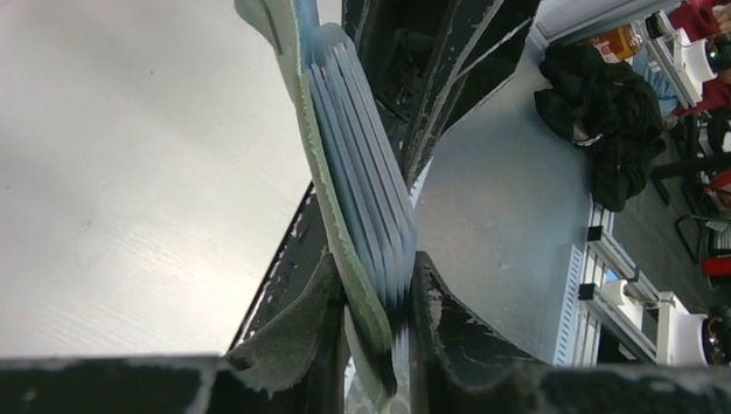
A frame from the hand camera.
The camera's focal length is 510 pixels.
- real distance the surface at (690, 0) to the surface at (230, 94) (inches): 66.7
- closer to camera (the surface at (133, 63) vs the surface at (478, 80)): surface at (478, 80)
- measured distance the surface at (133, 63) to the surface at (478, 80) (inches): 12.9
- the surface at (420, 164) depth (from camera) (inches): 6.6
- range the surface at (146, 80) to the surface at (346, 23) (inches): 12.4
